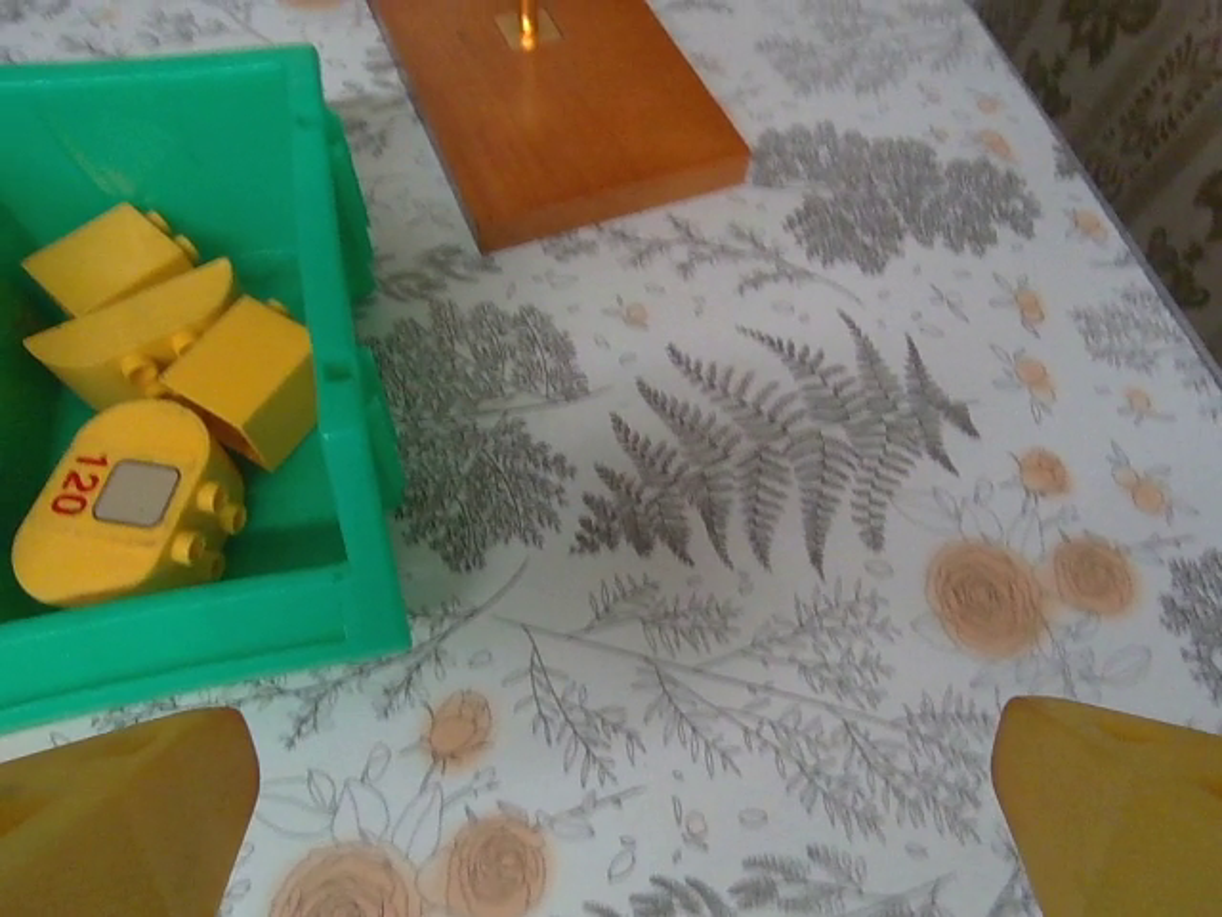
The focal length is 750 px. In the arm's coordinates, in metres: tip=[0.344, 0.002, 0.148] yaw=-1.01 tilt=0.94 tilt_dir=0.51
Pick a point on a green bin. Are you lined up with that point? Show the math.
Green bin: at (226, 142)
Going straight down, the gripper lands at: (595, 810)
Offset right in the picture ≈ -0.122 m
Offset up in the picture ≈ 0.196 m
Picture right, in the arm's axes = (cos(yaw), sin(yaw)) = (cos(-1.01), sin(-1.01)) = (0.532, -0.847)
Picture up, in the arm's axes = (-sin(yaw), cos(yaw)) = (0.847, 0.532)
Move = offset right · picture right + offset up · picture up = -0.122 · (0.532, -0.847) + 0.196 · (0.847, 0.532) = (0.101, 0.208) m
Goal = tip + move = (0.344, 0.002) + (0.101, 0.208) = (0.445, 0.210) m
Length of the move = √(0.101² + 0.208²) = 0.231 m
Lined up (within 0.02 m)? 0.231 ≥ 0.02, so no
